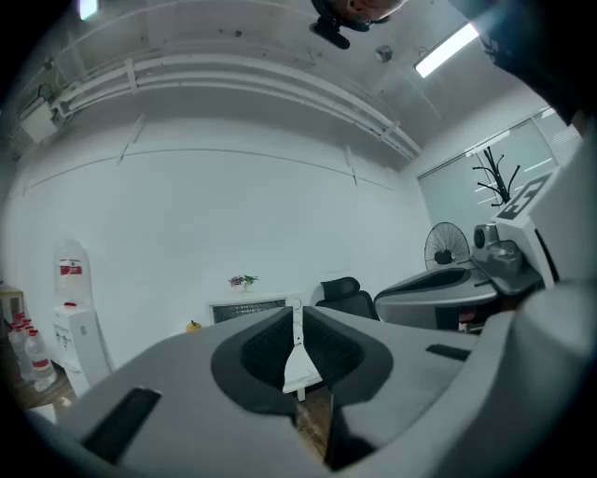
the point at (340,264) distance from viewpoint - 124.4cm.
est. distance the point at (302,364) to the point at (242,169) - 135.6cm.
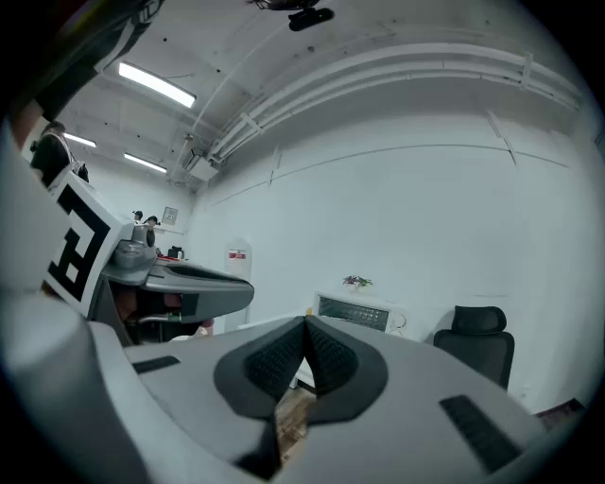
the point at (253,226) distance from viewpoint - 177.5cm.
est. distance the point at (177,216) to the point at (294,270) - 466.7cm.
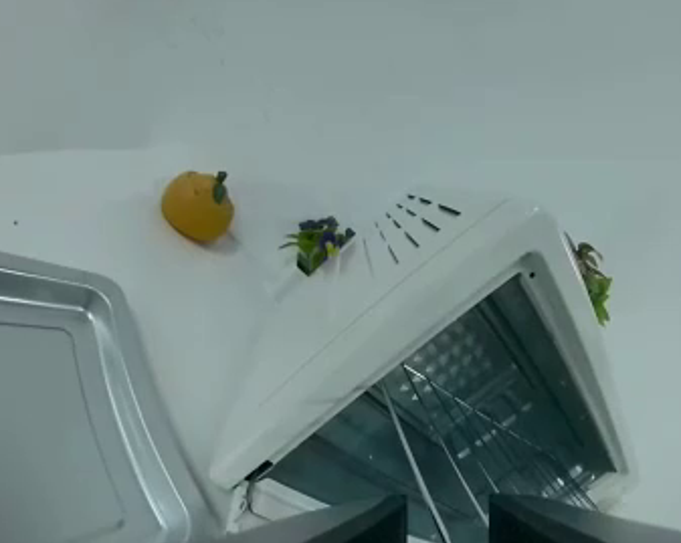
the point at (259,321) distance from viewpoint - 40.7cm.
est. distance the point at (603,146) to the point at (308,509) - 74.5cm.
